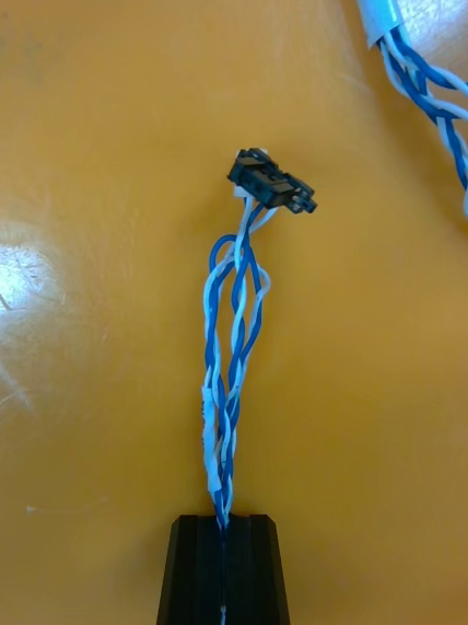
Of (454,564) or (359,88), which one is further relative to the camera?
(454,564)

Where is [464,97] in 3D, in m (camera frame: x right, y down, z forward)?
(0.040, -0.038, 0.076)

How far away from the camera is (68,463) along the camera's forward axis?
0.313 ft

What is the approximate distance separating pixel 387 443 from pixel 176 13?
95 millimetres

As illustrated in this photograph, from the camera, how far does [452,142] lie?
0.245 ft

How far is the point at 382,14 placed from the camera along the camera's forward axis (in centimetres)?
7.0

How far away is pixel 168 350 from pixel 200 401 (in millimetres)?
13

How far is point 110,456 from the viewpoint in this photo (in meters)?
0.095

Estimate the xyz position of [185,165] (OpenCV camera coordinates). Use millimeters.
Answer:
(-9, -27, 81)

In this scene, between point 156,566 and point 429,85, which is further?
point 156,566

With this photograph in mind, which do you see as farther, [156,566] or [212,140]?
[156,566]

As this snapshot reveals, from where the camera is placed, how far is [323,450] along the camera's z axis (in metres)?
0.096

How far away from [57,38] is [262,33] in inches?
1.43

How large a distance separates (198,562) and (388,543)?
0.047 metres

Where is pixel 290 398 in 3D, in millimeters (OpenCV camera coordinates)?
(12, 19, 92)

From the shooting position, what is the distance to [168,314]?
0.287ft

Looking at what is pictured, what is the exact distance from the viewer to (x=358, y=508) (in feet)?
0.327

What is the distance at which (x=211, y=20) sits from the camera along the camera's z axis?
75 mm

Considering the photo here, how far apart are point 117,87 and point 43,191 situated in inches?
0.93

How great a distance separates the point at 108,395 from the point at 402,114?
8.0cm

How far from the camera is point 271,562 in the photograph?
3.38 inches
